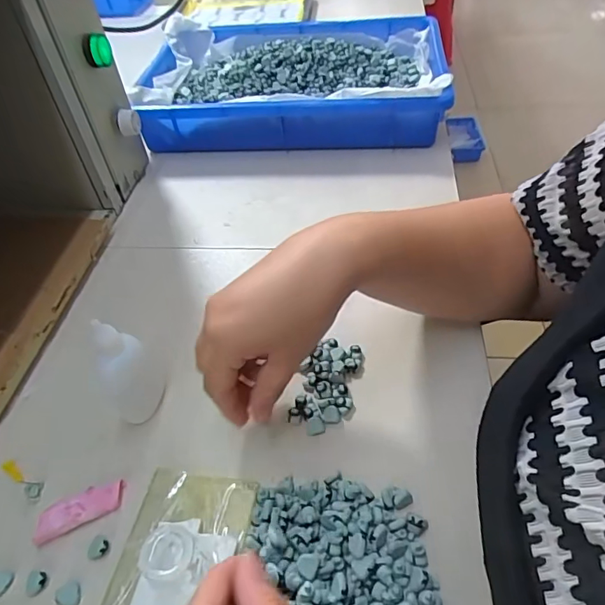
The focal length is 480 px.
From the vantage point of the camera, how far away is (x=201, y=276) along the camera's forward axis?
433 mm

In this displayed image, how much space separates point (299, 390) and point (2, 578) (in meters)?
0.21

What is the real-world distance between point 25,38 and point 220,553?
1.335 feet

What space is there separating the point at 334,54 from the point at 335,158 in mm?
201

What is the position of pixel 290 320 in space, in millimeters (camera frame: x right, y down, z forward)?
(-7, 10, 266)

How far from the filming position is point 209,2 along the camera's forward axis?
37.51 inches

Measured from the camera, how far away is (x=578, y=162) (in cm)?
29.1

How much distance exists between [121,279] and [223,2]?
0.76 meters

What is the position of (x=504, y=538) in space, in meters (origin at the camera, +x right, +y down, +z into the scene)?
(0.091, 0.106, 0.216)

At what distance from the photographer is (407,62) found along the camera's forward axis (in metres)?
0.64

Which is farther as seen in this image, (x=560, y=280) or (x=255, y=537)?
(x=560, y=280)

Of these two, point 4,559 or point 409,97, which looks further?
point 409,97

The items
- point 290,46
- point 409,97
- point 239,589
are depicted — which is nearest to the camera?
point 239,589

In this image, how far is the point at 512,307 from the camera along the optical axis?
365 mm

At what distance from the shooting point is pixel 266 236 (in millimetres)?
470

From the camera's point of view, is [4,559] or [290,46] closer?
[4,559]

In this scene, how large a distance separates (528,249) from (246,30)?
55.0 cm

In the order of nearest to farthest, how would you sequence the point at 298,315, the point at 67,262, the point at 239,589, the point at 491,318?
the point at 239,589 < the point at 298,315 < the point at 491,318 < the point at 67,262

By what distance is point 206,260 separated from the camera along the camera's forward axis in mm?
449

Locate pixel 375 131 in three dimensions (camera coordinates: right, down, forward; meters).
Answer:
(0.082, -0.192, 0.539)

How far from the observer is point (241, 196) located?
20.21 inches

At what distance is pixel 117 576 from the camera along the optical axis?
27.2cm

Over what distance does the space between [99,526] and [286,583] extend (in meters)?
0.12
